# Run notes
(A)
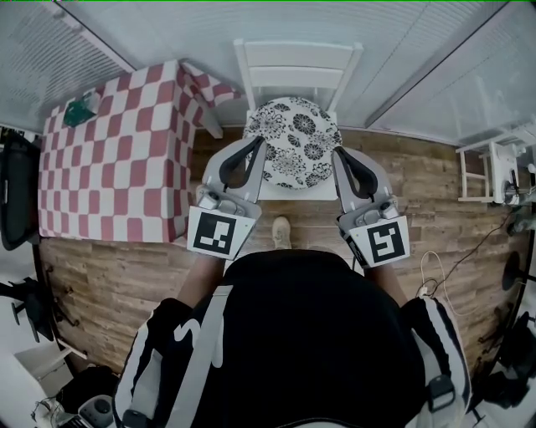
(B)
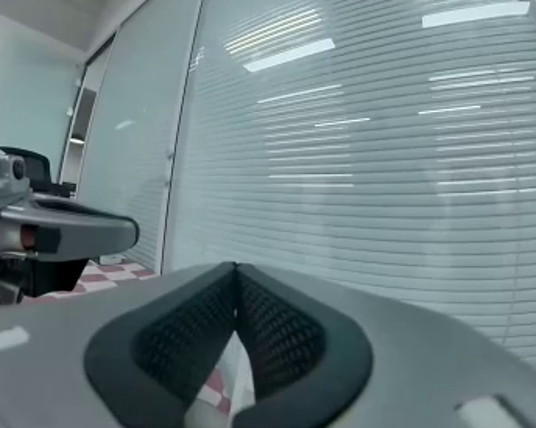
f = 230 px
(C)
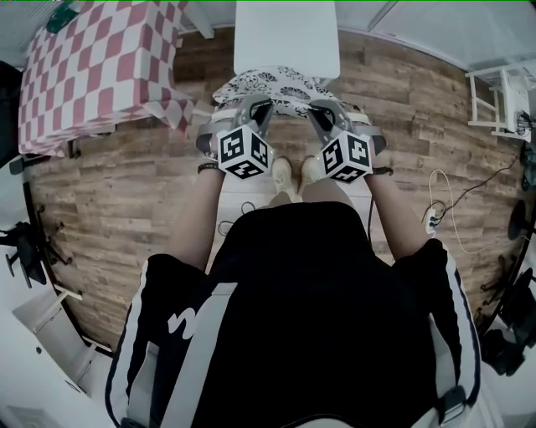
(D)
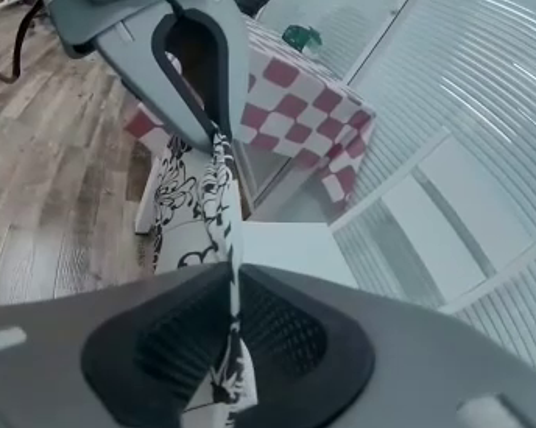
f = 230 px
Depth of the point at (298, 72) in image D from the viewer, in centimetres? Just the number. 46.8
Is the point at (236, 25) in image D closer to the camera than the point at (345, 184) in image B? yes
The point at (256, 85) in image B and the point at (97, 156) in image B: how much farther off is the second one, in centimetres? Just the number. 57.2
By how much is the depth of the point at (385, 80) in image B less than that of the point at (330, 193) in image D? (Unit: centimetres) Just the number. 35.7
